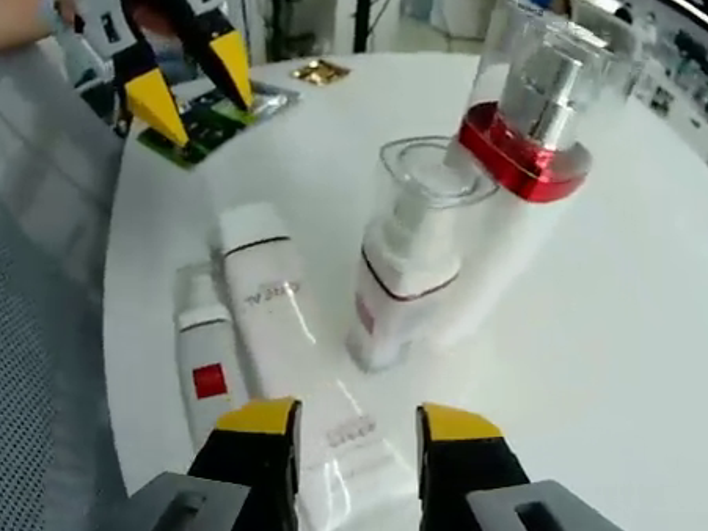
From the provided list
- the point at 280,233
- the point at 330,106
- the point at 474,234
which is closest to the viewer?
the point at 474,234

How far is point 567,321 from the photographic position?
196 millimetres

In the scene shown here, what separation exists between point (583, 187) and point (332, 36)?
181.4 centimetres

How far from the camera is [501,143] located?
0.267 feet

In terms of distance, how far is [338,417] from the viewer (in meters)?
0.150

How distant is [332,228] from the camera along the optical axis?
0.227 meters

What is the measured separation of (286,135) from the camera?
0.289 metres

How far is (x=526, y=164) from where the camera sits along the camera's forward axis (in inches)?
3.10

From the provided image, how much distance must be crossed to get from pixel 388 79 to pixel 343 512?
44.2 centimetres

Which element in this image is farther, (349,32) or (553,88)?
(349,32)

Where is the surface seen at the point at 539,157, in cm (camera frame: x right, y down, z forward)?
(5.1, -2.9, 7.8)

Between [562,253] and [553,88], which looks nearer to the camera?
[553,88]

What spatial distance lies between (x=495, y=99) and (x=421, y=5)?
3.882 metres

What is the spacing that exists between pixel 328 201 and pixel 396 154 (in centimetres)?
16.1

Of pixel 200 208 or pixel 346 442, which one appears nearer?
pixel 346 442

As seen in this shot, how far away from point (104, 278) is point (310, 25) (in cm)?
208.0

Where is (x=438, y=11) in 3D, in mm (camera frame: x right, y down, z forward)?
(866, -2619, 2632)

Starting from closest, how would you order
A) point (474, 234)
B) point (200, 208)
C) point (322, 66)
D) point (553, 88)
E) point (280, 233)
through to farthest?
point (553, 88)
point (474, 234)
point (280, 233)
point (200, 208)
point (322, 66)

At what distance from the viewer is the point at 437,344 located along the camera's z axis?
18.3 centimetres

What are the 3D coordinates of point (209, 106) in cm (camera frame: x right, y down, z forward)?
(-16.3, -17.6, 31.6)

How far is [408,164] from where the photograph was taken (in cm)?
8.3

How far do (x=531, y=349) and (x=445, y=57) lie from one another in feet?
1.627

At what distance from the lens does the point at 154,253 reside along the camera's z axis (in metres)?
0.204
